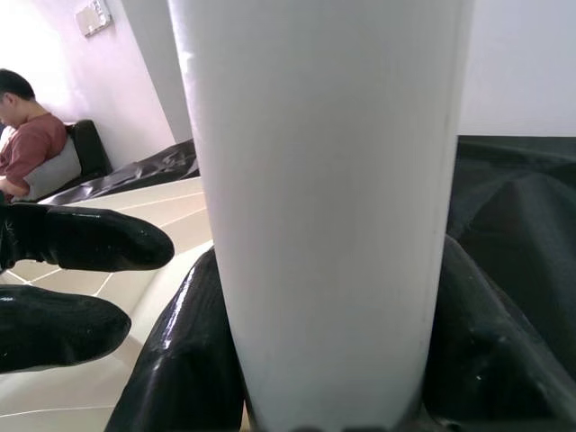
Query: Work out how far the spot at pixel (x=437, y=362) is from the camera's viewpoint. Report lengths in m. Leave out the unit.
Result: 0.060
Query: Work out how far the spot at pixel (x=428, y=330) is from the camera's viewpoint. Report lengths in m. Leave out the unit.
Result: 0.060
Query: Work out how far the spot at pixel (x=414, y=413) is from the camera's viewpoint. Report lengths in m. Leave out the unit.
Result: 0.064
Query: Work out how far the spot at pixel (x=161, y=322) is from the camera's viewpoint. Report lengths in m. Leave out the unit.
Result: 0.062
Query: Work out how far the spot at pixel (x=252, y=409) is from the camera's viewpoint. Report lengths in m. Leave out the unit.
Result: 0.065
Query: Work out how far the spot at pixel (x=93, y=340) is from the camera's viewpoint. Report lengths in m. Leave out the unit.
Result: 0.119
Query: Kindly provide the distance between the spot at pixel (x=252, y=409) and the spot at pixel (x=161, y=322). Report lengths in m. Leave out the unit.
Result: 0.023
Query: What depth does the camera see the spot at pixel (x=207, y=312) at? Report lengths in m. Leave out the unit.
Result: 0.061
